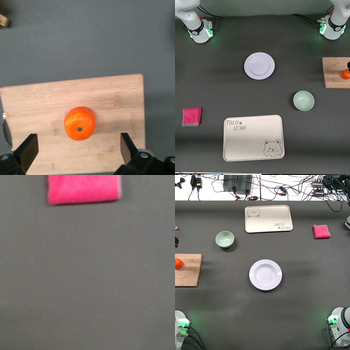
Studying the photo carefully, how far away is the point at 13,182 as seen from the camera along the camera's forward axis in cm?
56.2

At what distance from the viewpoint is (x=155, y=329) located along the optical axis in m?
0.606

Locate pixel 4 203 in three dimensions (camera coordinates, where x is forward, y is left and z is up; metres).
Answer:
(0.568, 0.144, 0.102)

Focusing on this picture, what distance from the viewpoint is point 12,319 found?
23.64 inches

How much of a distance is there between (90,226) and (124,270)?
0.323 feet

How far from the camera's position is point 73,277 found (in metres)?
0.590

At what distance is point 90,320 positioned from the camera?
1.976ft

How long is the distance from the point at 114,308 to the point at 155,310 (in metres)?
0.074

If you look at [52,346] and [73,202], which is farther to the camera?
[52,346]

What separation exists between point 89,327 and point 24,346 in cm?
12.8

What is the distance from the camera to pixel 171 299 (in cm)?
59.8

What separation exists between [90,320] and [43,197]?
237mm

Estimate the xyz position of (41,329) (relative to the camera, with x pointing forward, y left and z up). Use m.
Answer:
(0.604, 0.087, -0.126)

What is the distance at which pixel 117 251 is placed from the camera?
22.96 inches

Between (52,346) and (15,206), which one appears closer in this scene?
(15,206)

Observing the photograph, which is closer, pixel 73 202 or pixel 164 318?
pixel 73 202

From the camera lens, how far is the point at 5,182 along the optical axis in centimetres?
56.2

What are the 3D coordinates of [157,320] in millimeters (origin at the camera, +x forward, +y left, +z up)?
(604, -128, -108)

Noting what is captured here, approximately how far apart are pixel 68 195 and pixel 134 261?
16.2 cm

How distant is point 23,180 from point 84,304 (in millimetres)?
244

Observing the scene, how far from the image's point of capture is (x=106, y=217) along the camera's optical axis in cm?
57.4
